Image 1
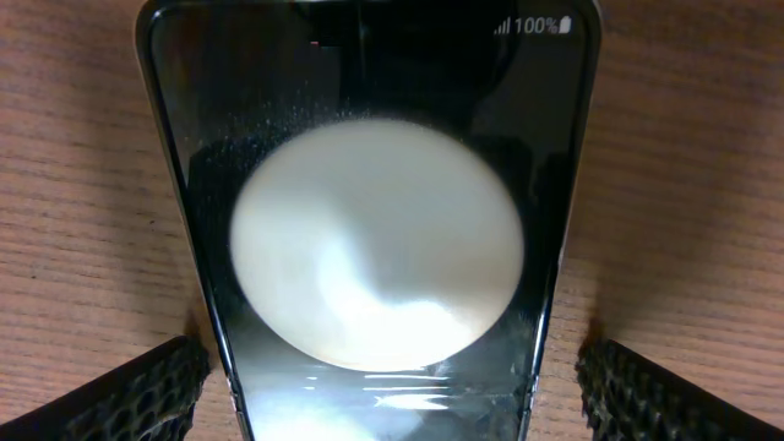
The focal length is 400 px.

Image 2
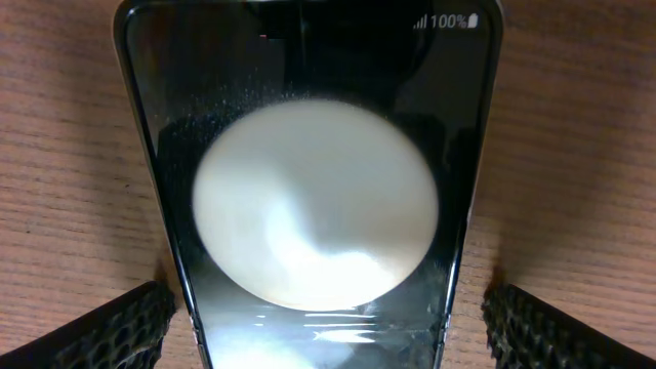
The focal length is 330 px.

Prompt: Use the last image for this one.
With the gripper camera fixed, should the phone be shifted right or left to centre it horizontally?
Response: right

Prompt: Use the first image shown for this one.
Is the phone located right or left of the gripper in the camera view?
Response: left

